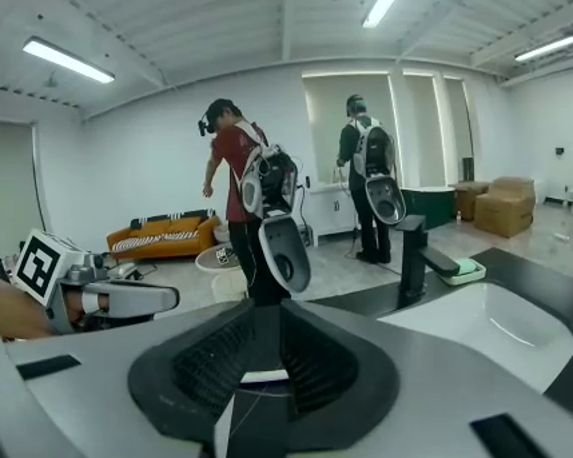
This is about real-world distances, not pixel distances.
> How distant is pixel (371, 222) from pixel (167, 250)?
2.64 m.
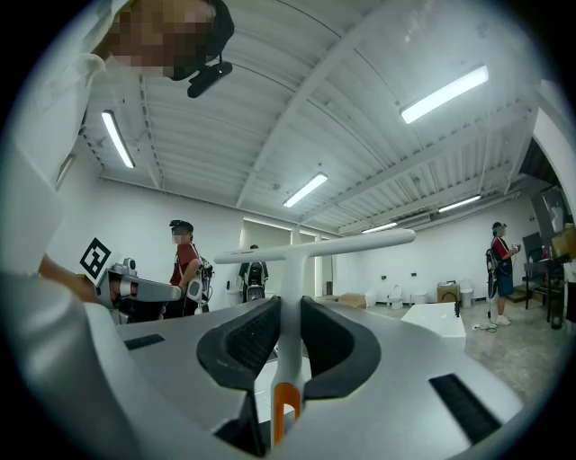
> How distant is pixel (173, 180) from pixel (343, 120)?
3.52 m.
